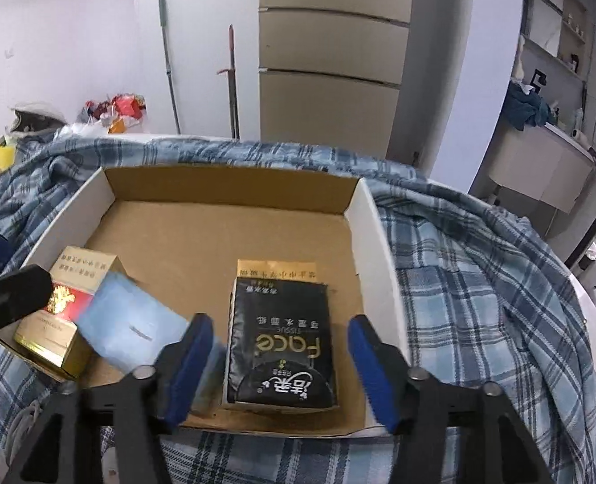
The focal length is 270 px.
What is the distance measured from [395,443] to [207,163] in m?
0.30

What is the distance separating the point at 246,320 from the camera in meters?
0.12

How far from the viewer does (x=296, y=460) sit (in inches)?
4.20

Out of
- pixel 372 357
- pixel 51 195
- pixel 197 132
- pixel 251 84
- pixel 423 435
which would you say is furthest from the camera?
pixel 197 132

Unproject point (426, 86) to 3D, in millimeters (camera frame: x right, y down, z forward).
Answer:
(673, -799, 1134)

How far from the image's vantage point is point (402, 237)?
0.23 meters

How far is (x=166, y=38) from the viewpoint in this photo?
1.13 m

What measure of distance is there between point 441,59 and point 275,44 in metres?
0.77

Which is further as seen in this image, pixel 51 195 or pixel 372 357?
pixel 51 195

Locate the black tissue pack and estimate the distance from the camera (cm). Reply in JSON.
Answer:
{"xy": [280, 343], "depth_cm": 11.2}

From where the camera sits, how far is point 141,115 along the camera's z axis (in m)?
2.41

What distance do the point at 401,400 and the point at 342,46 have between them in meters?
1.01

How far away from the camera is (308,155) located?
1.049 ft

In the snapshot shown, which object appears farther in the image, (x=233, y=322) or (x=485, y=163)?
(x=485, y=163)

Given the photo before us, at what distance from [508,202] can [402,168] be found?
1.83 metres

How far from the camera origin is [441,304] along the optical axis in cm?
18.1

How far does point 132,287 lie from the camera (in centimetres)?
14.4

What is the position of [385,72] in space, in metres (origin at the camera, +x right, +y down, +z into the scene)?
(0.321, -0.601, 0.804)
